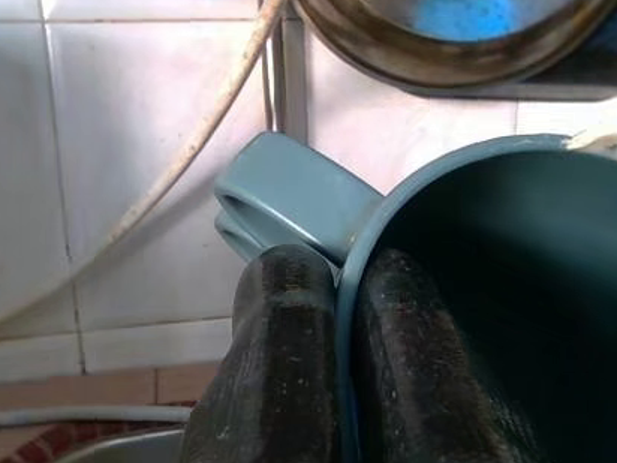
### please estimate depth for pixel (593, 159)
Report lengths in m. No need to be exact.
0.08 m

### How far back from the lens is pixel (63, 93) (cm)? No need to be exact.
43 cm

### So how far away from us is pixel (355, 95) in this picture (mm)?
489 mm

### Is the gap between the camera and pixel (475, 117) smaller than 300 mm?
Nope

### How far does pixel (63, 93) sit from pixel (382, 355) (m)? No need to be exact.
0.43 m

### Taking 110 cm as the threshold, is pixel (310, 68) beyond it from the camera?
Nope

